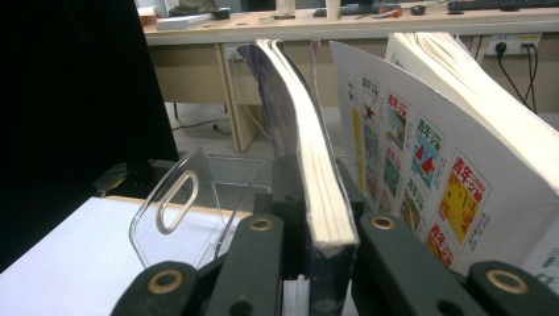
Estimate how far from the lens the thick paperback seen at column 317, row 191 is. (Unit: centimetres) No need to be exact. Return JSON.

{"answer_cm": 7}

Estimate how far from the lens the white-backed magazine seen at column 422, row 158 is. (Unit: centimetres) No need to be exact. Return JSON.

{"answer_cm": 14}

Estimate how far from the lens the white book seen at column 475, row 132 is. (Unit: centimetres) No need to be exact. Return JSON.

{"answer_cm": 10}

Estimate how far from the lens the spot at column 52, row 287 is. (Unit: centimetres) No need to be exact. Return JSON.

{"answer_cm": 36}

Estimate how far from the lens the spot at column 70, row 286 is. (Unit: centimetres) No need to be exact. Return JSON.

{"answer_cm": 36}

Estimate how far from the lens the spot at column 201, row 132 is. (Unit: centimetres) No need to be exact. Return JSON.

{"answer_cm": 209}

